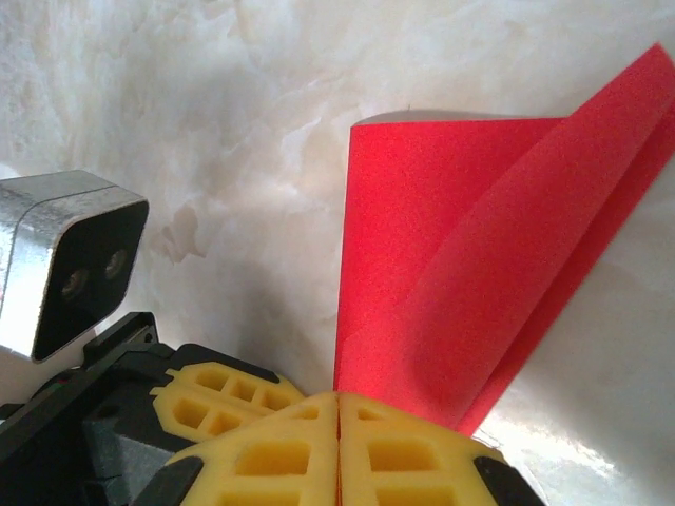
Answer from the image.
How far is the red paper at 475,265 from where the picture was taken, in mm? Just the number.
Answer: 101
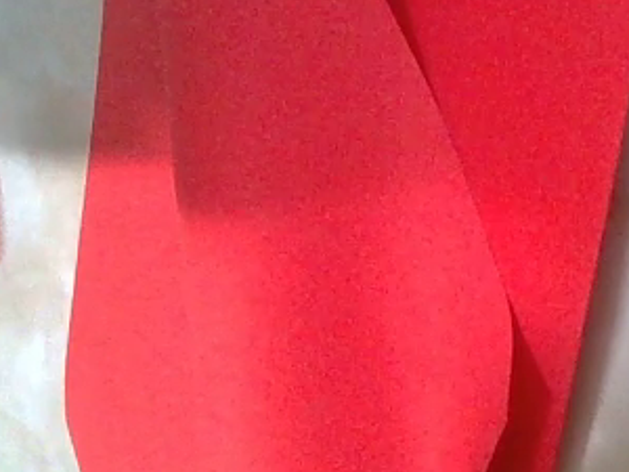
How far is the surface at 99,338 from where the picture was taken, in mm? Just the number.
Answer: 142
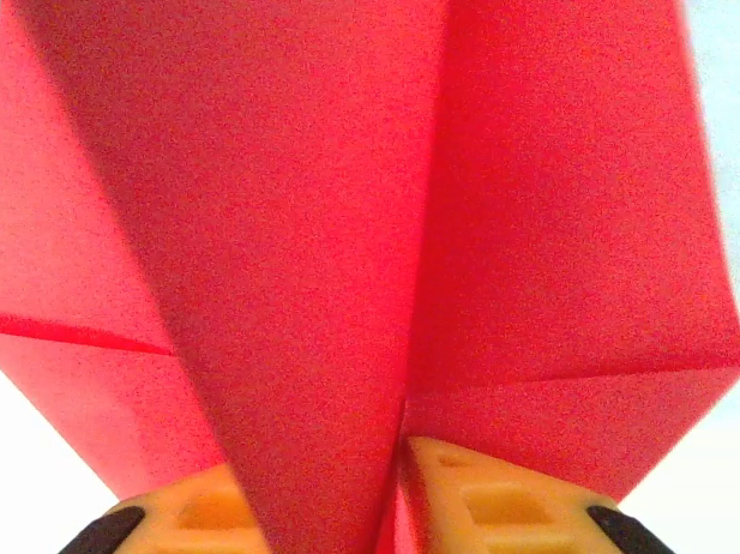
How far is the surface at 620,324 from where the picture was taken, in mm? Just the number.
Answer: 88
